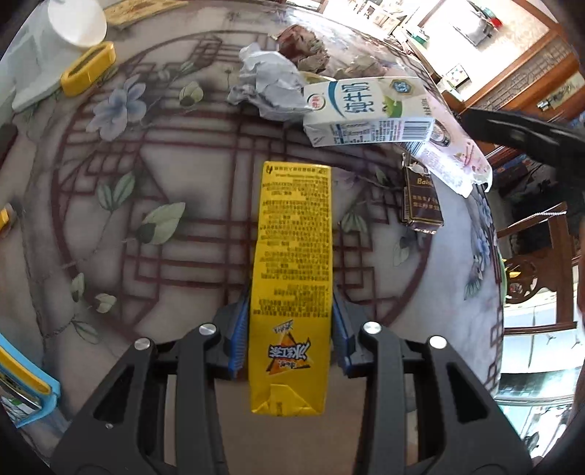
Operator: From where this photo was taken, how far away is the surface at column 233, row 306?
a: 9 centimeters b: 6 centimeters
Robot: a
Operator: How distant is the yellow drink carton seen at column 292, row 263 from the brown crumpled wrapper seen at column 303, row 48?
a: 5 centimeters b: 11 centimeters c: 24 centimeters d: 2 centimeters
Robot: c
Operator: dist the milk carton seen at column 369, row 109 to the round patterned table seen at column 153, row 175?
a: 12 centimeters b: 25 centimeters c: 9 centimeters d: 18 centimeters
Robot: d
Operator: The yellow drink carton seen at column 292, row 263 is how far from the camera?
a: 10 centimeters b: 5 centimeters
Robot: a
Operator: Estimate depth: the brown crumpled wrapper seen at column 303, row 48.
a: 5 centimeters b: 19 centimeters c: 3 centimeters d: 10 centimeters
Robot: b
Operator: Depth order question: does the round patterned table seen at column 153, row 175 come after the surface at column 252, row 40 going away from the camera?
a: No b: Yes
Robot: a
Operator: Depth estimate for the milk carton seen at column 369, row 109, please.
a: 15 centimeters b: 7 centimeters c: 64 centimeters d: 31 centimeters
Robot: a
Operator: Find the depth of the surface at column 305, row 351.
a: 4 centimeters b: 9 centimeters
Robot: b
